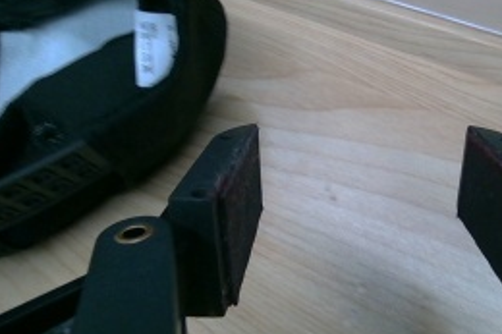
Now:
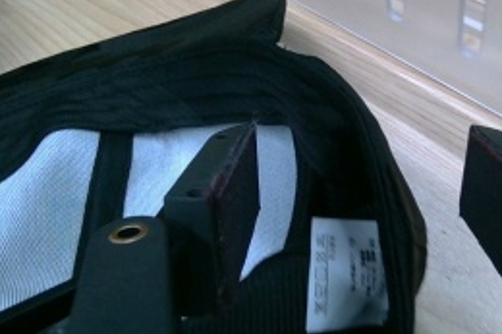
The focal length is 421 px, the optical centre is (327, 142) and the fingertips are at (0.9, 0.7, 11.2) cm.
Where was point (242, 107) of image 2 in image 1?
out of view
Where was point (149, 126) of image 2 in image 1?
[15, 21]
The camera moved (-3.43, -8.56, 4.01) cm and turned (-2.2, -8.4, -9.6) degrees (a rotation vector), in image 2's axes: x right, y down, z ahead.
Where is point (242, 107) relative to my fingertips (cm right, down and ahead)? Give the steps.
In image 1: out of view, so can't triangulate
Depth ≈ 19.0 cm
Right of the camera = (x − centre x) × depth ÷ focal length = (242 − 327) × 19.0 ÷ 421 = -3.8 cm
Down from the camera = (y − centre y) × depth ÷ focal length = (107 − 142) × 19.0 ÷ 421 = -1.6 cm
From the fingertips = (right, down, depth) − fingertips = (-3.8, -1.6, 19.0) − (0.9, 0.7, 11.2) = (-4.7, -2.3, 7.8) cm
Between the fingers? no
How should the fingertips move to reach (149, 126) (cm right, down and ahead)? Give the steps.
In image 1: (15, 21)
Lens distortion: small
With the camera's turn undone = (15, 21) rotated by (2.2, 8.4, 9.6) degrees = (121, -27)
Shift in y = -27 − 126 = -153 px
Pixels from centre = -27 − 142 = -169 px
Depth = (focal length × move down − pixels from centre × move ahead) ÷ shift = (421 × (-8.56) − (-169) × 4.01) ÷ (-153) = (-3603.76 − (-677.69)) ÷ (-153) = -2926.07 ÷ (-153) = 19.1 cm
Right of the camera = (x − centre x) × depth ÷ focal length = (149 − 327) × 19.1 ÷ 421 = -8.1 cm
Down from the camera = (y − centre y) × depth ÷ focal length = (126 − 142) × 19.1 ÷ 421 = -0.7 cm
From the fingertips = (right, down, depth) − fingertips = (-8.1, -0.7, 19.1) − (0.9, 0.7, 11.2) = (-9.0, -1.4, 7.9) cm
Between the fingers? no
